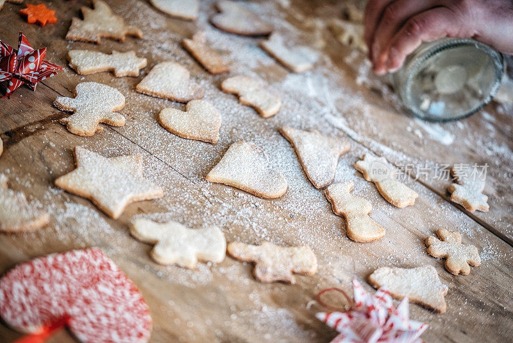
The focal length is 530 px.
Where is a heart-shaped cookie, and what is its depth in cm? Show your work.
Pixel: (193, 121)
Endpoints: (158, 117), (220, 124)
Size in the image = sqrt((220 - 158)^2 + (124 - 117)^2) = 62 px
True size ≈ 4.4 cm
Distance = focal length * true size / size in the image = 530 * 4.4 / 62 = 37.6 cm
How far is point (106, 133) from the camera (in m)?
0.359
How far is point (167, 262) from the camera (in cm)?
30.6
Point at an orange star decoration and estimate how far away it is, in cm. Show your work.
Pixel: (39, 14)
Endpoints: (20, 10), (56, 18)
Size in the image = sqrt((56 - 20)^2 + (18 - 10)^2) = 37 px
True size ≈ 2.8 cm
Distance = focal length * true size / size in the image = 530 * 2.8 / 37 = 40.1 cm
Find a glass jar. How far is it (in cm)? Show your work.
Pixel: (449, 79)
Endpoints: (397, 92), (503, 63)
Size in the image = sqrt((503 - 397)^2 + (92 - 63)^2) = 110 px
True size ≈ 8.9 cm
Distance = focal length * true size / size in the image = 530 * 8.9 / 110 = 42.9 cm
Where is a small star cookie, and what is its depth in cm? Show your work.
Pixel: (109, 181)
Endpoints: (55, 180), (163, 191)
Size in the image = sqrt((163 - 55)^2 + (191 - 180)^2) = 109 px
True size ≈ 6.7 cm
Distance = focal length * true size / size in the image = 530 * 6.7 / 109 = 32.6 cm
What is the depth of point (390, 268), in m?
0.338
